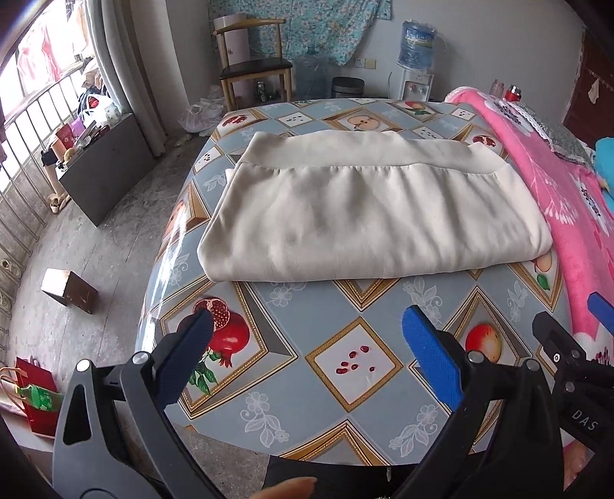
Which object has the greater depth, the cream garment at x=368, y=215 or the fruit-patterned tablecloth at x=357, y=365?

the cream garment

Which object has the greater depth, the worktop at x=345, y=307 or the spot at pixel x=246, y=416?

the worktop at x=345, y=307

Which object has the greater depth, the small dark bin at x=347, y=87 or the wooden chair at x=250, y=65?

the small dark bin

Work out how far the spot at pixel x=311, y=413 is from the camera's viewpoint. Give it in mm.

169 mm

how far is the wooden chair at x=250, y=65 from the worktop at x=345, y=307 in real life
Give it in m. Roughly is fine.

1.47 m

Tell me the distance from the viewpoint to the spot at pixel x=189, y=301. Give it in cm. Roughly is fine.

24 cm

